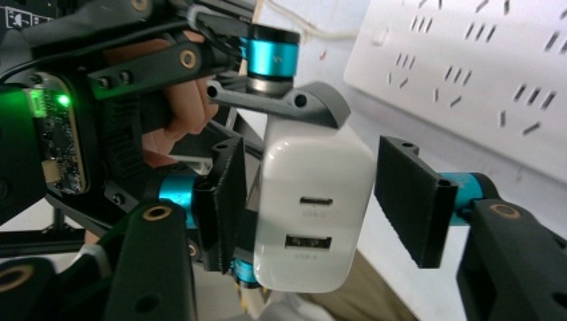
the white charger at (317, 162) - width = 2.5 centimetres
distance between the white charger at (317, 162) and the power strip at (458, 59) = 15.7 centimetres
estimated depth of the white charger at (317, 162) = 6.4 centimetres
